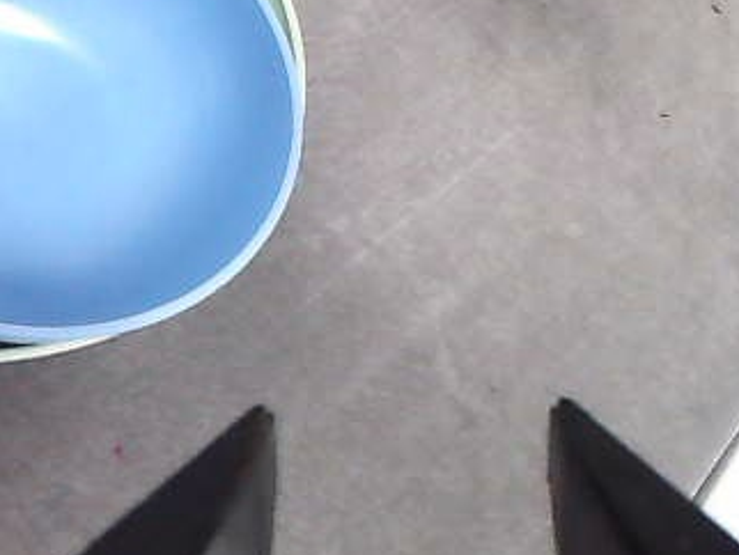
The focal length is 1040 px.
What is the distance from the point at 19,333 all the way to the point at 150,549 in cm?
17.3

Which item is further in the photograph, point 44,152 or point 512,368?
point 512,368

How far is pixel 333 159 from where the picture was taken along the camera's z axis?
365mm

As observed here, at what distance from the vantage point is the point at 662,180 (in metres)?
0.433

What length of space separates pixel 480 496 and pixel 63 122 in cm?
17.8

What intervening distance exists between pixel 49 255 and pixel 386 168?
128mm

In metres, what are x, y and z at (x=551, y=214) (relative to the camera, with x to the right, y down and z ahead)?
(0.071, -0.024, 0.400)

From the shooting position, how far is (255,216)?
11.64 inches

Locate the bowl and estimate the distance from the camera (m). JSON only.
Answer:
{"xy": [14, 90], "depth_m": 0.308}

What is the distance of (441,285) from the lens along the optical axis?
1.208ft

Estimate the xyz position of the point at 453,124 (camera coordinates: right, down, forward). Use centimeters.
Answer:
(3.2, -5.8, 39.3)

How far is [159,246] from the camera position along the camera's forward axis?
0.996ft

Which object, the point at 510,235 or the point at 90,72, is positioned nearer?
the point at 90,72

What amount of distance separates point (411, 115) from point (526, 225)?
61 mm

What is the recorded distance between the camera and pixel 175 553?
0.091 metres

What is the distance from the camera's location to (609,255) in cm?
40.7

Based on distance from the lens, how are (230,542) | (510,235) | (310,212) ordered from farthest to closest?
1. (510,235)
2. (310,212)
3. (230,542)

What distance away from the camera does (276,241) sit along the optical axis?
34.6 cm
